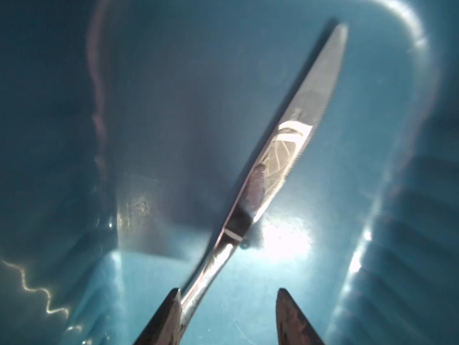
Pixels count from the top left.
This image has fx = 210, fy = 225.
how far is the teal tray @ (396,7) in front of gripper along the direction its pointing
(Unit: m) Roughly is fine. Number only. 0.04
If the end effector travels 0.014 m straight along where it's pointed, does it stop short of the silver knife @ (293,123)? yep
Please say whether the silver knife @ (293,123) lies to the right of the robot's hand. yep
Compute the x-y correction (gripper frame, no approach) needed to point the gripper at the teal tray @ (396,7). (Unit: m) Roughly is fine. Number only. Count right and up as positive. [0.06, 0.11]
